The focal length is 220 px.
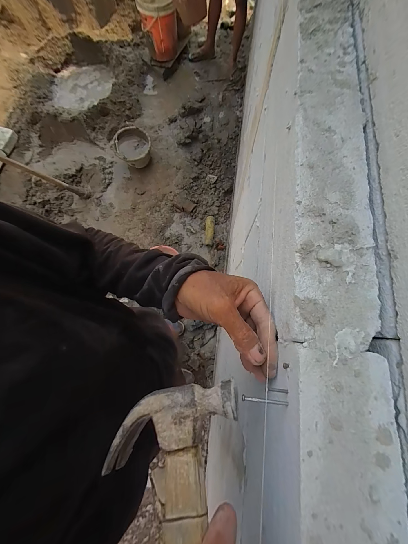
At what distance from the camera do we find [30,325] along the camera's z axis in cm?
21.9

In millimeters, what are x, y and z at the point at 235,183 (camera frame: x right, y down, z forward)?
(235, -655, 1574)

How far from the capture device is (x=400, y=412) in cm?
18.1

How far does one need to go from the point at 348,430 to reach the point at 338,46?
17.28 inches

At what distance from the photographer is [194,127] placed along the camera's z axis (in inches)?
69.54

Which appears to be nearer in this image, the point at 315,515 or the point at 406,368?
the point at 315,515

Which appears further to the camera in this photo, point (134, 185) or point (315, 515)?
point (134, 185)

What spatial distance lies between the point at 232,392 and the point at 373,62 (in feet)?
1.359

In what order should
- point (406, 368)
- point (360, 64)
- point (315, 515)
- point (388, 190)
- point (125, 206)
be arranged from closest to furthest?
1. point (315, 515)
2. point (406, 368)
3. point (388, 190)
4. point (360, 64)
5. point (125, 206)

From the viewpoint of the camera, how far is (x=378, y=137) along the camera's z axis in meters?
0.233

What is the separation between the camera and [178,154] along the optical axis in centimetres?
177.5

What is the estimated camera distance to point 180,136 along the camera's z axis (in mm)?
1799

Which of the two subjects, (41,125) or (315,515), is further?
(41,125)

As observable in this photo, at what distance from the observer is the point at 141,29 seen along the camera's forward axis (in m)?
1.841

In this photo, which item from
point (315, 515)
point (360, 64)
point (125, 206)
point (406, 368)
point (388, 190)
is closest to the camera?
point (315, 515)

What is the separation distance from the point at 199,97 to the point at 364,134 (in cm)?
222.3

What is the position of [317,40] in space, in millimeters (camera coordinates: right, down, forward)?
(156, -317, 277)

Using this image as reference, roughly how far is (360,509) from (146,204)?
173.4 cm

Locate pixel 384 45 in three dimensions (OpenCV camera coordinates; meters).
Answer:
(0.212, -0.267, 0.237)

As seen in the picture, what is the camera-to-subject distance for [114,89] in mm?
1869

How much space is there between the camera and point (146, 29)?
177.5cm

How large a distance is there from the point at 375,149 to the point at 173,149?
184.8 centimetres

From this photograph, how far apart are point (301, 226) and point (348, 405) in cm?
15.3
